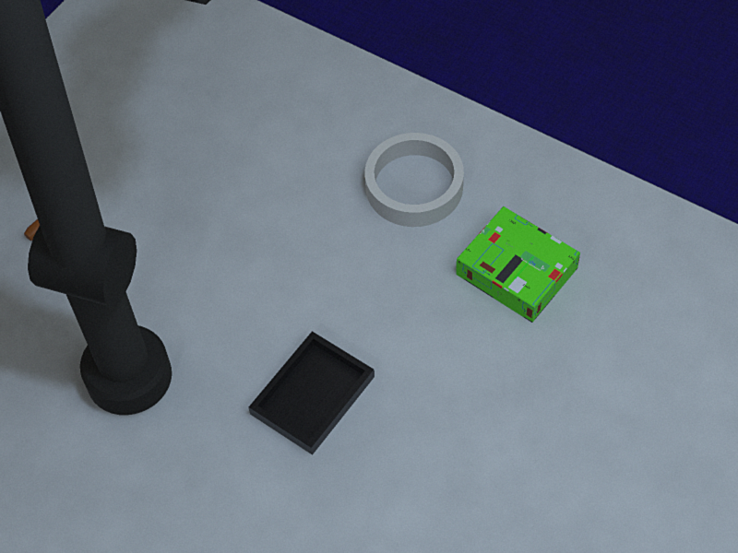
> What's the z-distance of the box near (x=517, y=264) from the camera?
roughly 1230 mm
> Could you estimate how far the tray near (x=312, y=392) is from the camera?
roughly 1198 mm
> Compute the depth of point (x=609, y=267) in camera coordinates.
roughly 1258 mm
